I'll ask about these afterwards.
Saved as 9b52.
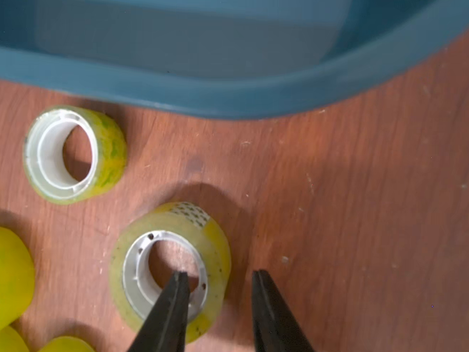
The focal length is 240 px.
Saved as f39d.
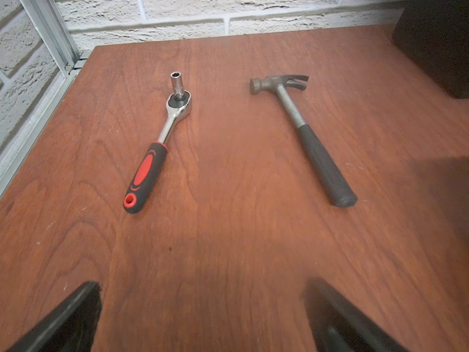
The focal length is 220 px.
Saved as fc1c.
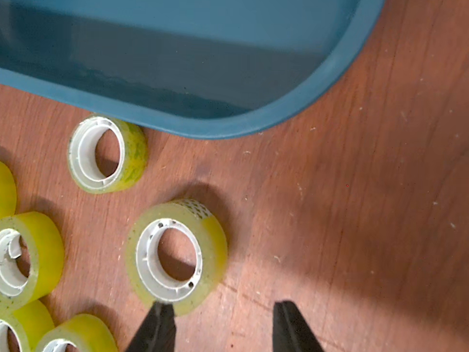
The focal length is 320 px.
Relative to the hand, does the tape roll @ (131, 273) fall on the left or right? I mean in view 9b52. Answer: Left
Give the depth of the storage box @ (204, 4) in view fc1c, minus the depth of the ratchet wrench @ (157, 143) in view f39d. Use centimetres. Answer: -4.8 cm
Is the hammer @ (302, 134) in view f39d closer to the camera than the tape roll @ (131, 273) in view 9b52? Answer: No
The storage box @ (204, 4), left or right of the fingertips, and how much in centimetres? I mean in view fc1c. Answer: 1.5 cm left
